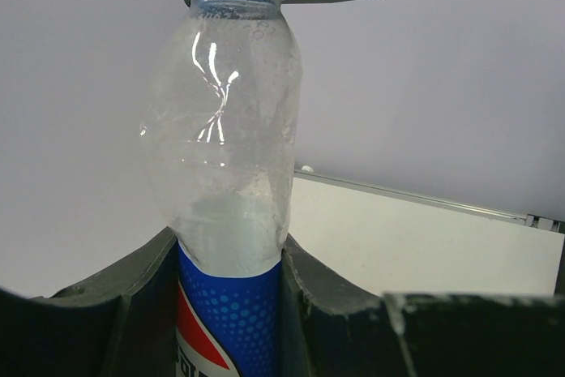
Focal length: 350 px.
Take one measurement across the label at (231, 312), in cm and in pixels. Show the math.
Real size ≈ 2.9 cm
Endpoints: (177, 311), (276, 313)
Size in the image = √((276 - 177)² + (313 - 311)²) = 99 px
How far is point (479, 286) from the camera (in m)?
0.59
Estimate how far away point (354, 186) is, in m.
0.92
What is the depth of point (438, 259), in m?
0.66
